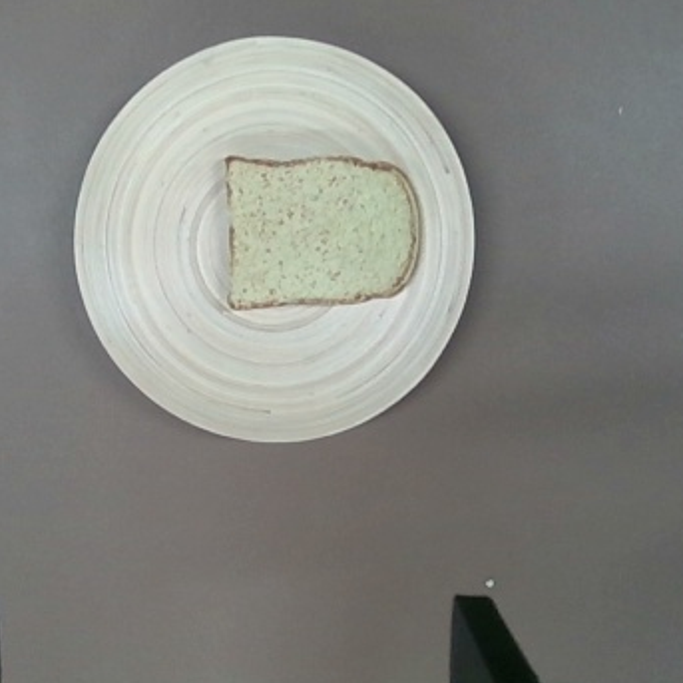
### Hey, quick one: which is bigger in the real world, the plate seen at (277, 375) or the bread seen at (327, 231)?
the plate

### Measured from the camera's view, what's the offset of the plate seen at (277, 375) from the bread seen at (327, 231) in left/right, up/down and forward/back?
left by 3.7 centimetres, down by 10.9 centimetres, forward by 3.6 centimetres

